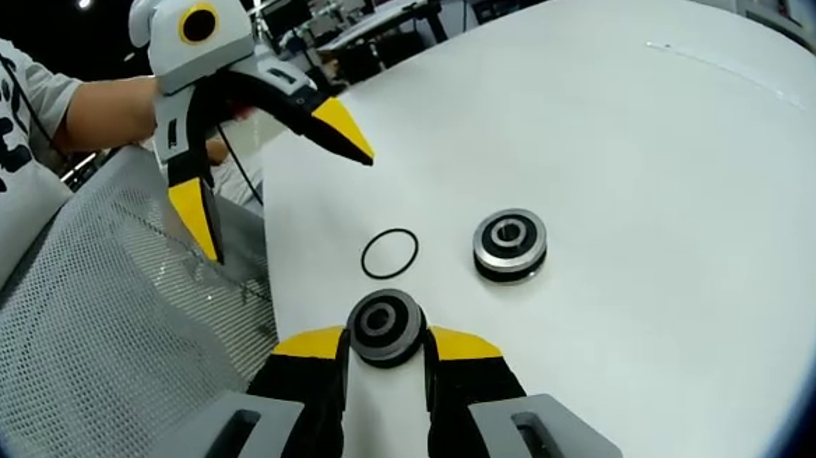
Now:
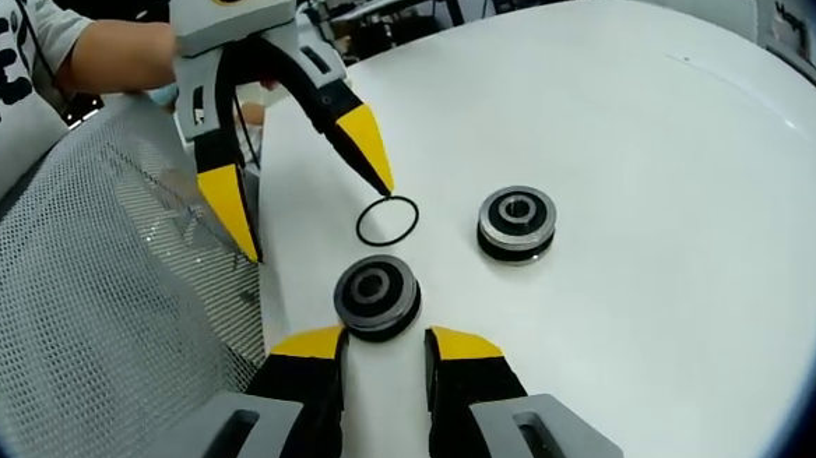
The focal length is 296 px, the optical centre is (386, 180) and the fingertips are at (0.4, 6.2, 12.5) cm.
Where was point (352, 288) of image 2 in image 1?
[362, 322]
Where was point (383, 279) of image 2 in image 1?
[390, 313]
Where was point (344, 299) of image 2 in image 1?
[355, 331]
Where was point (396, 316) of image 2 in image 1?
[403, 345]
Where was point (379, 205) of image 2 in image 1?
[381, 239]
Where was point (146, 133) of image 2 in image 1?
[144, 185]
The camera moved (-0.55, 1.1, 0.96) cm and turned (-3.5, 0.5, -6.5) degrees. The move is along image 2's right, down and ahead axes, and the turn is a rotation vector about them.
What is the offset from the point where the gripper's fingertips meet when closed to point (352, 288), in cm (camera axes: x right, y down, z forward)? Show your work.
In image 1: (362, 322)
Lens distortion: small
Corrected for the turn = (362, 322) rotated by (3.5, -0.5, 6.5) degrees = (346, 297)
Parallax in y = 297 - 288 = 9 px, too small to triangulate
Depth by eye: about 13.6 cm
Right of the camera: about -1.6 cm
Down from the camera: about 5.2 cm
From the fingertips = (right, down, depth) - fingertips = (-1.6, 5.2, 13.6) - (0.4, 6.2, 12.5) = (-2.0, -1.0, 1.1) cm
Would closing now pinch that exact spot? maybe
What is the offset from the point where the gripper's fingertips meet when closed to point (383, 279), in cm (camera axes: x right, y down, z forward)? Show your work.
In image 1: (390, 313)
Lens distortion: too large to triangulate
Depth by eye: about 13.3 cm
Right of the camera: about -0.1 cm
Down from the camera: about 4.6 cm
From the fingertips = (right, down, depth) - fingertips = (-0.1, 4.6, 13.3) - (0.4, 6.2, 12.5) = (-0.5, -1.6, 0.8) cm
Would closing now pinch that exact spot? maybe
